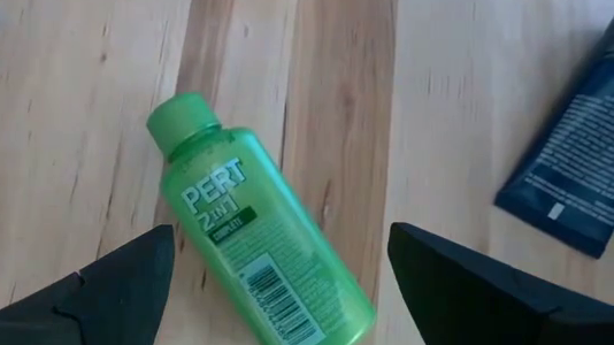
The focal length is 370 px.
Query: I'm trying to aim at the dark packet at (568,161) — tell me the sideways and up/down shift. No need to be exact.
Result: 11 centimeters to the right, 1 centimeter up
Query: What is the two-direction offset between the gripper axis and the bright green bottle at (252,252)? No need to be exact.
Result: 1 centimeter to the left, 1 centimeter down
